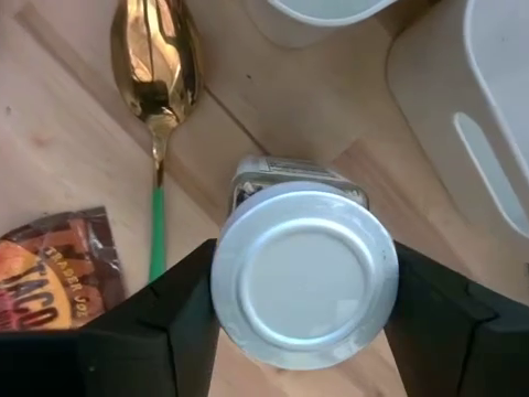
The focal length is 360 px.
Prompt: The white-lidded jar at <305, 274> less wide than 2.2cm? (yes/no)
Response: No.

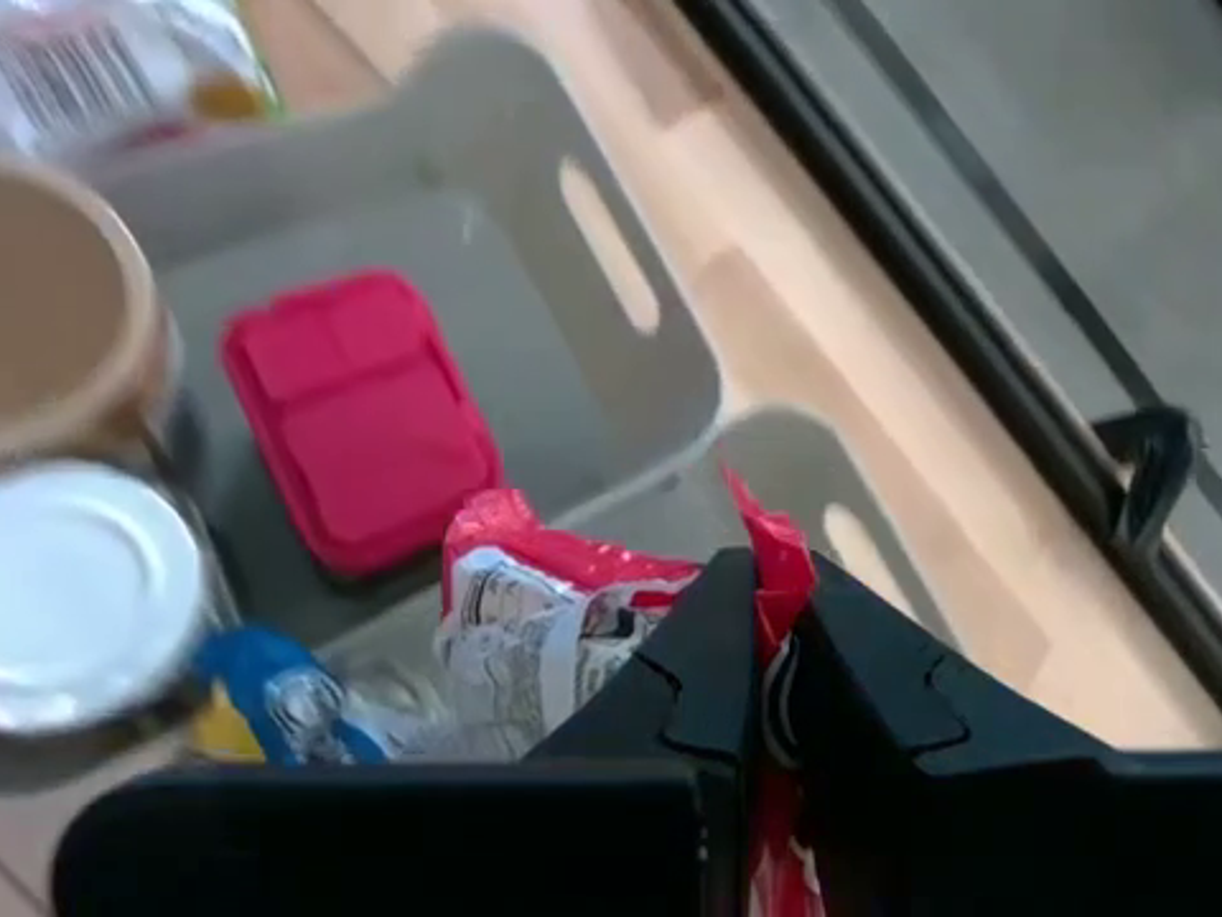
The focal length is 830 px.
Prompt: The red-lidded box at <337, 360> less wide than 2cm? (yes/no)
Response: No.

